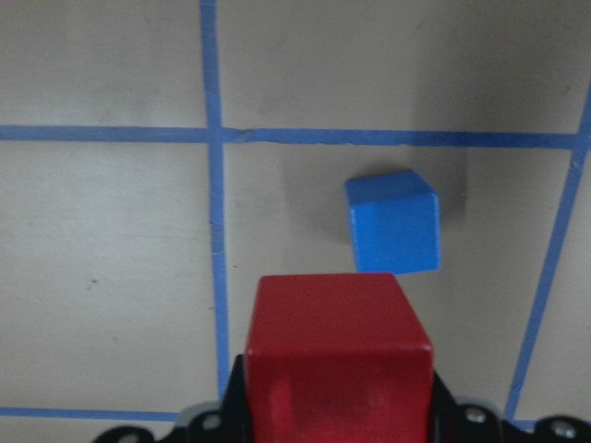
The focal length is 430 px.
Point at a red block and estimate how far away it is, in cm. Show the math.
Location: (339, 355)
Endpoints: (245, 358), (431, 358)
Size in the image = 431 - 245 = 186 px
True size ~ 4.9 cm
Distance from the camera = focal length * true size / size in the image = 430 * 4.9 / 186 = 11.3 cm
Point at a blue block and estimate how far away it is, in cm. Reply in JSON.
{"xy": [392, 207], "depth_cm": 24.1}
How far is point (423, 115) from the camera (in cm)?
27.1
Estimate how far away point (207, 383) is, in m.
0.35
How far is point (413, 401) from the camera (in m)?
0.12
